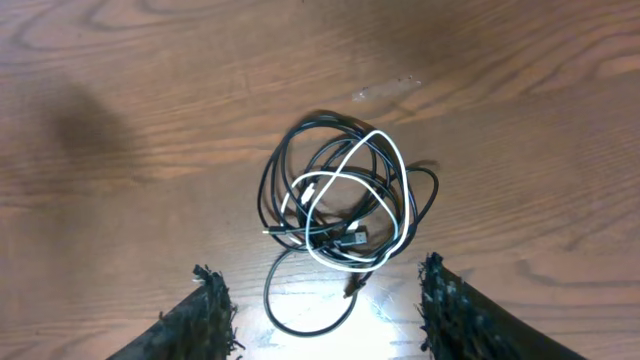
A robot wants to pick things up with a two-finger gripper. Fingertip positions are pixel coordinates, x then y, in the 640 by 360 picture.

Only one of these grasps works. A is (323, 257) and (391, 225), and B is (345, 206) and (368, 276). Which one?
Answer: B

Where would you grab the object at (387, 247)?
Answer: [[343, 206], [371, 277]]

